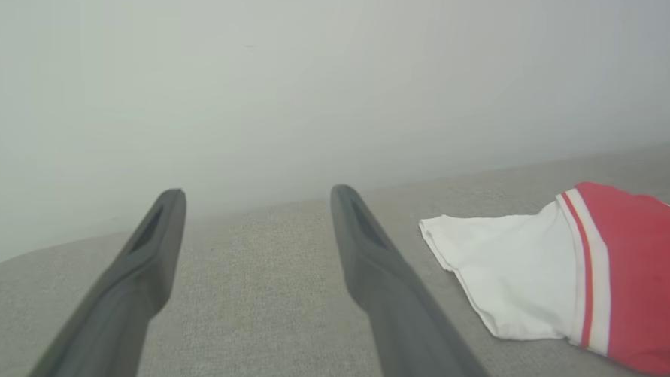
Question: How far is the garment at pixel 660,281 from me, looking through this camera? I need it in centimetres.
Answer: I'd estimate 22.3 cm.

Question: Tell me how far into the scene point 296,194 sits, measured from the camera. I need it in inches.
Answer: That's 23.3 in.

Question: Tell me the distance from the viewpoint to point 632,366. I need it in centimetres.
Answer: The depth is 22.4 cm.

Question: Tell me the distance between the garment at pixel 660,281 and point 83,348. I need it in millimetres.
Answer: They're about 275 mm apart.

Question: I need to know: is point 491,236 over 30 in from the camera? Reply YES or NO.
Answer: NO.

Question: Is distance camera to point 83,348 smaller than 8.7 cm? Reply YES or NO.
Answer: YES.

